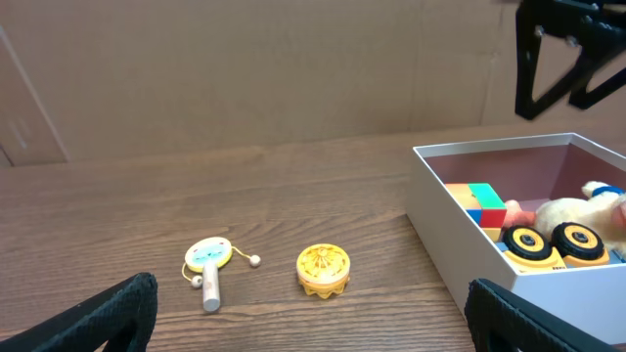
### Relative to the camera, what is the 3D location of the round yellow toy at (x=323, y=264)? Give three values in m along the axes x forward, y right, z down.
(0.305, 0.009, 0.084)

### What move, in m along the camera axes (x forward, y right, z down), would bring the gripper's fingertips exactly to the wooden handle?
(0.219, -0.102, 0.059)

